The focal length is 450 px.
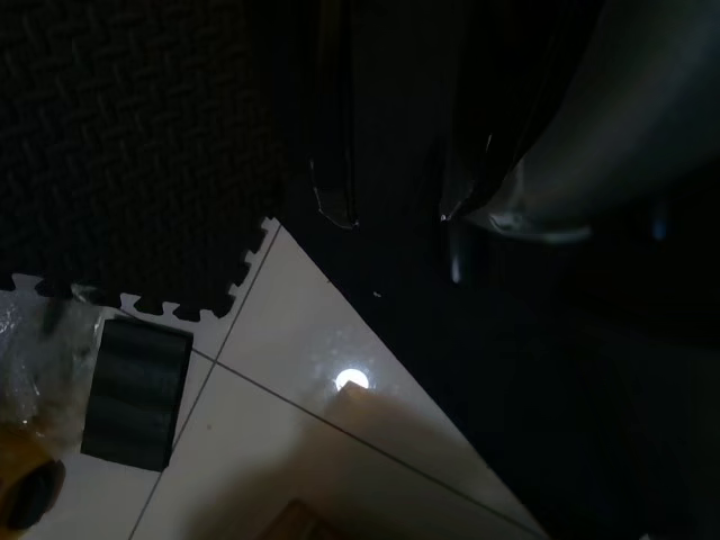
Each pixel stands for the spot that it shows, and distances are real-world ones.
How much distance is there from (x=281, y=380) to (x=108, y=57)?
42.2cm

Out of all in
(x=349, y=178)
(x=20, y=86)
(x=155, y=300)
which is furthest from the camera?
(x=155, y=300)

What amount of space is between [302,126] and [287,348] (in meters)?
0.559

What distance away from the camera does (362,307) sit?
601mm

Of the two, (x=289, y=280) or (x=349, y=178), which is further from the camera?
(x=289, y=280)

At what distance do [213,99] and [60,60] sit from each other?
13.9 cm

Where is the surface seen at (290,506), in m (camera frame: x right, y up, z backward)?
(-0.096, -0.313, -0.607)

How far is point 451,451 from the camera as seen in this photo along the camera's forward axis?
0.597 metres

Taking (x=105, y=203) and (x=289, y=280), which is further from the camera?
(x=289, y=280)

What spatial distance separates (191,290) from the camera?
566mm

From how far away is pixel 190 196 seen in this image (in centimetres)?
50.2

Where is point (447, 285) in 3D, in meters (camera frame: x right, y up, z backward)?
(0.115, -0.008, -0.591)

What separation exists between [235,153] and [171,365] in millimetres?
302

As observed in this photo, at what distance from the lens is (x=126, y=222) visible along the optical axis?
1.539ft

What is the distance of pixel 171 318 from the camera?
615mm

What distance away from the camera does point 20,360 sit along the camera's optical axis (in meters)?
0.563

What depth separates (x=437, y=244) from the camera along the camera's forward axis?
59.3 centimetres

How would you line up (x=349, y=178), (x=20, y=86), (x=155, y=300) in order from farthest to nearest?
(x=155, y=300) > (x=20, y=86) > (x=349, y=178)

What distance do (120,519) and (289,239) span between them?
0.477 m

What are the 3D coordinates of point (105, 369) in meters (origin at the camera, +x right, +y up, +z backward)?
(-0.356, -0.126, -0.613)

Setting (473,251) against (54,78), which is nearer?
(54,78)

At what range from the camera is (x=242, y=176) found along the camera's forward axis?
53.8 cm

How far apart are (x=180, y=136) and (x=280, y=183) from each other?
0.152m
